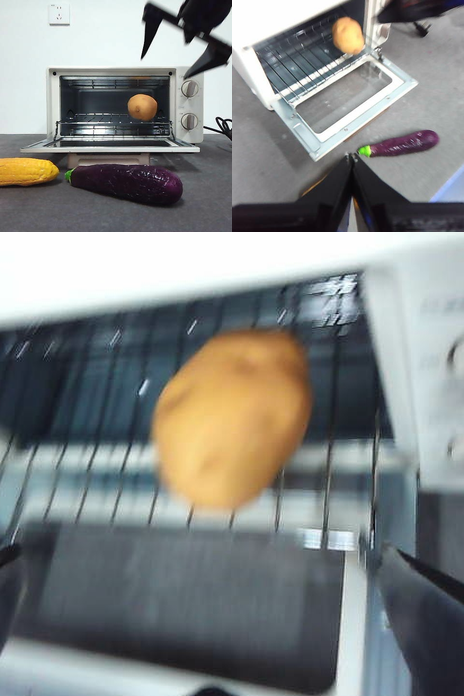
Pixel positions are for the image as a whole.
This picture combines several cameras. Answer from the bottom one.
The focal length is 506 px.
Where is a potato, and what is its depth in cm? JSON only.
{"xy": [231, 416], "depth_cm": 19.5}
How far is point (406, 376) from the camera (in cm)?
17.0
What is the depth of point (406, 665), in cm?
26.1
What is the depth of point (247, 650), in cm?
29.5
